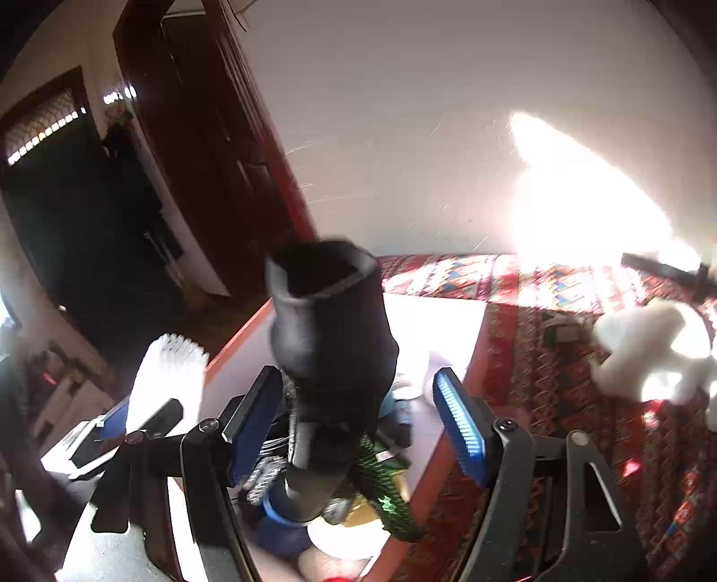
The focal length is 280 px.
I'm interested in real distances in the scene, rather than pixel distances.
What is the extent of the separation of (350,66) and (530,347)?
0.635 metres

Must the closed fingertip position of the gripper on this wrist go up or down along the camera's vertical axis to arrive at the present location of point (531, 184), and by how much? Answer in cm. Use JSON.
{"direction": "up", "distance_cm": 26.0}

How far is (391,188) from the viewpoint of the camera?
0.611 metres

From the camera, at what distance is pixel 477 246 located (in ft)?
1.929

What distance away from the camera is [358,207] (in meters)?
0.695

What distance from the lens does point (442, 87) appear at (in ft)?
1.293

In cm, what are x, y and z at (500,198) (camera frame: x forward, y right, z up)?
(48.7, 30.3, 20.4)

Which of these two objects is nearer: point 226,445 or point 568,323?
point 226,445

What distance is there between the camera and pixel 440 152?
49.4 centimetres

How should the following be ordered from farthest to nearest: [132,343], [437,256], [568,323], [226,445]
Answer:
[132,343] → [437,256] → [568,323] → [226,445]

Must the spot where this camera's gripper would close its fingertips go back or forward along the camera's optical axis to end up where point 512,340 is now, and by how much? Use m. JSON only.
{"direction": "forward", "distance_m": 0.219}

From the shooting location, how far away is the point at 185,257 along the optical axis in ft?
4.487

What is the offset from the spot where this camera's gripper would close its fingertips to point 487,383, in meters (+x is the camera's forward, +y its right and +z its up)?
(0.185, 0.171, -0.076)

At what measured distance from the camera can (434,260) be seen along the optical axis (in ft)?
1.897

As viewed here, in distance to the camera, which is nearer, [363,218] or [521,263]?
[521,263]

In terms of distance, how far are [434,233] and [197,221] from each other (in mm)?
1087

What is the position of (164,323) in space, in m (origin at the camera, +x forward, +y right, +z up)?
(1.434, -1.196, -0.165)

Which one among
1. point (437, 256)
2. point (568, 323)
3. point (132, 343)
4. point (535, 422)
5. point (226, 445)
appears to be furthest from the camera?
point (132, 343)

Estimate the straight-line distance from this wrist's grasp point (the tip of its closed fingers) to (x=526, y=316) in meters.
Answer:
0.362

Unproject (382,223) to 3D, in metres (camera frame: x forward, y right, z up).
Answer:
(0.689, 0.074, 0.190)

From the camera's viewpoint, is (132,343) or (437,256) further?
(132,343)

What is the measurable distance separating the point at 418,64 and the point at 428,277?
1.449ft

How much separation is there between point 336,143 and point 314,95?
141 millimetres

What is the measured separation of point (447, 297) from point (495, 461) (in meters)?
0.428

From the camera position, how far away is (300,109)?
56.9 centimetres

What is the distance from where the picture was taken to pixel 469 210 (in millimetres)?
543

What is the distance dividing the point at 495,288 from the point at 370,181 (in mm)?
384
